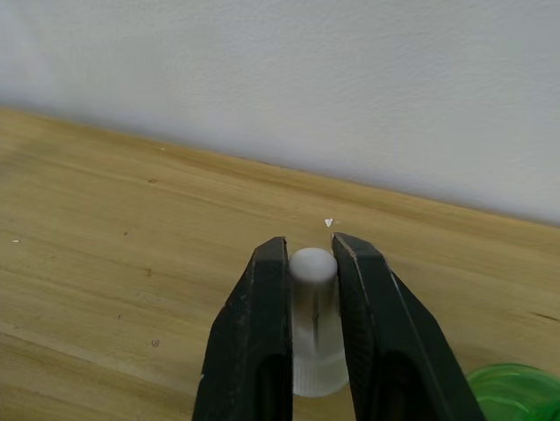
Along the camera's viewing axis, the small white cap @ x=315, y=322 is 9.3 cm out.
The z-distance from the camera to pixel x=385, y=245 is 14.7 cm.
Pixel x=515, y=346 and pixel x=129, y=239 differ in depth, and the closer of them is pixel x=515, y=346.
Comparing how far pixel x=109, y=252 and pixel x=78, y=152 are from the camera, the nearer is pixel x=109, y=252.
Judging by eye, pixel x=251, y=198 is 15.8 cm from the camera.
From the viewpoint of this photo, pixel x=556, y=330 is 12.5 cm away.
